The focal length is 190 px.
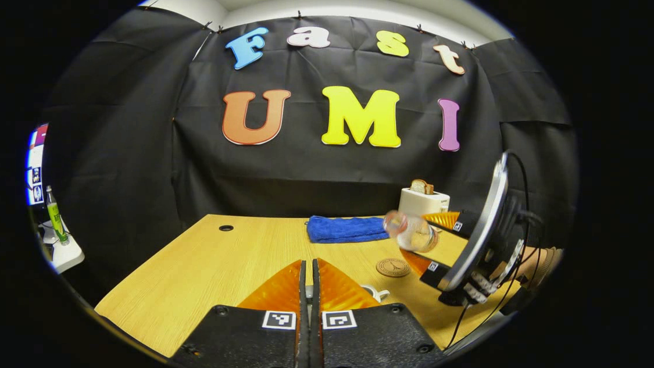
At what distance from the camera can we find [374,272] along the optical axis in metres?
0.37

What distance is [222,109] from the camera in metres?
0.66

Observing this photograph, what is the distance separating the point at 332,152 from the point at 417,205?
38.6 cm

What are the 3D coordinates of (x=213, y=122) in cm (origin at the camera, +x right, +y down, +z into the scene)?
(-48.1, -30.2, 65.1)

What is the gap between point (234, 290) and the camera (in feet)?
0.84

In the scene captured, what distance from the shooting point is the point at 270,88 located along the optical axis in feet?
2.23

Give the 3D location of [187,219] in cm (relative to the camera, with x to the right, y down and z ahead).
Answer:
(-63.3, 18.7, 66.0)

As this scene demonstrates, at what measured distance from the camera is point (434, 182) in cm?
74.5

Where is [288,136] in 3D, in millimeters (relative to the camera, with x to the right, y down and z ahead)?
(-149, -211, 687)

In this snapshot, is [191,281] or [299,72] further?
[299,72]

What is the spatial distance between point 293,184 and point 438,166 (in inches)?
25.26

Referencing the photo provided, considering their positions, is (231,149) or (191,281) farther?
(231,149)

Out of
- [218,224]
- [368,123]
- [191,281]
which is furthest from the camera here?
[368,123]

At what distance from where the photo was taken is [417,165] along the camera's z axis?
718 mm

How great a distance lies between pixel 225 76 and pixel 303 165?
0.64 meters

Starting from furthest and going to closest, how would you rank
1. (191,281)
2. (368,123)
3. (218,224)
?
(368,123) > (218,224) > (191,281)

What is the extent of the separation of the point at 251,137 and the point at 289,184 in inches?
10.45

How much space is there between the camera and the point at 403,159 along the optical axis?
0.71 meters

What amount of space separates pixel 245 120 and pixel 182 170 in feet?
1.26

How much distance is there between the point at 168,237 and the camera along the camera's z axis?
56.0cm

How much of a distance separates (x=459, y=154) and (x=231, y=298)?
3.339 feet

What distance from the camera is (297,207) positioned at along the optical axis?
2.361ft
